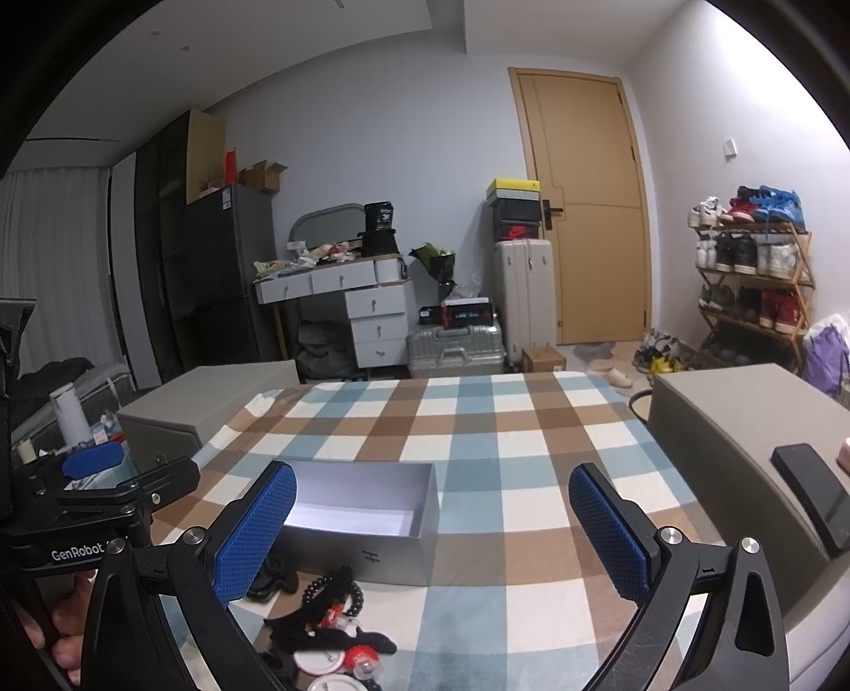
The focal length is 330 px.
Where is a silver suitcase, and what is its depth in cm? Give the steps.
Location: (438, 351)
Edges: (408, 353), (503, 348)
Size in pixels = sqrt((503 - 408)^2 + (353 - 348)^2) = 95 px
Actual size: about 46.7 cm
Distance from the camera = focal length * actual size / size in pixels = 330 * 46.7 / 95 = 162.2 cm
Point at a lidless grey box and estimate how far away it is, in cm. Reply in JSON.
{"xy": [367, 516], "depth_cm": 31.1}
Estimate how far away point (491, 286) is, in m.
2.14
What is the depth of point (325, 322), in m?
2.14
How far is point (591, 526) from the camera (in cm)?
8.7
